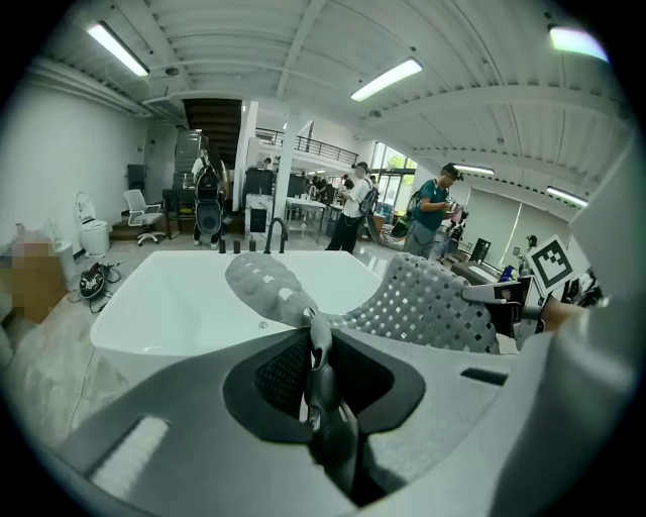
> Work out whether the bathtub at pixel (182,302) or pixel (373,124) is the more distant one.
Pixel (373,124).
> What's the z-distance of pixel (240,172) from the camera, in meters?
2.649 meters.
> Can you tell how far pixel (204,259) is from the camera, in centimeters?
77.8 centimeters.
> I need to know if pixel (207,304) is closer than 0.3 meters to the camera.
No.
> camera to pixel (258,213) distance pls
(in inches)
94.7 inches.
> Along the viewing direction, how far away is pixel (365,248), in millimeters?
3442 millimeters.
